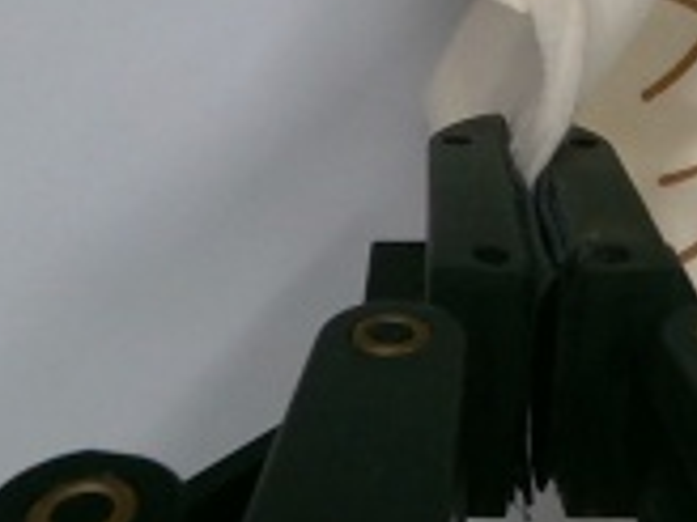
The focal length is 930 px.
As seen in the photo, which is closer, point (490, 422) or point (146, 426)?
point (490, 422)

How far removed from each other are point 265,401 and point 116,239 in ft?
0.119

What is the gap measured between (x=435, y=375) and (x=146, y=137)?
101 mm

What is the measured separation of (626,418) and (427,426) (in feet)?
0.086

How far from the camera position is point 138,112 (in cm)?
16.1

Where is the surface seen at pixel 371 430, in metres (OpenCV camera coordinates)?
(0.002, 0.012, 0.065)

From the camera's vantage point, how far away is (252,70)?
0.536 ft

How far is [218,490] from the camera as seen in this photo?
0.071 metres

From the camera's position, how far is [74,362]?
5.62 inches

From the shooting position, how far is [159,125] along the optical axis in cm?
15.9

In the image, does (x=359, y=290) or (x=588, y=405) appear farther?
(x=359, y=290)

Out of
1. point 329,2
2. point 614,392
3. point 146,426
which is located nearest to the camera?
point 614,392

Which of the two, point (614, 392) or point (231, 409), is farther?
point (231, 409)

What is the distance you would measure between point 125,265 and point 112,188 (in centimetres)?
1.4

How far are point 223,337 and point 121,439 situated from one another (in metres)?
0.020

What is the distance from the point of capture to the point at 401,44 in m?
0.163

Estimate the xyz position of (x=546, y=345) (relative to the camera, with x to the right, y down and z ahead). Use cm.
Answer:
(1.9, 0.8, 8.7)

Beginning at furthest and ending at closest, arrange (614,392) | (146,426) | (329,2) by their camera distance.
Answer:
(329,2) → (146,426) → (614,392)

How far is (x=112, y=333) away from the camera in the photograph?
0.473 feet

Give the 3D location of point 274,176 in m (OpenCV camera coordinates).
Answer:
(-0.012, -0.014, 0.154)

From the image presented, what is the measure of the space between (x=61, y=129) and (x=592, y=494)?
0.368 ft

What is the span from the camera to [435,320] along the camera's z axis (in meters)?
0.077

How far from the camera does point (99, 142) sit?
0.159 meters
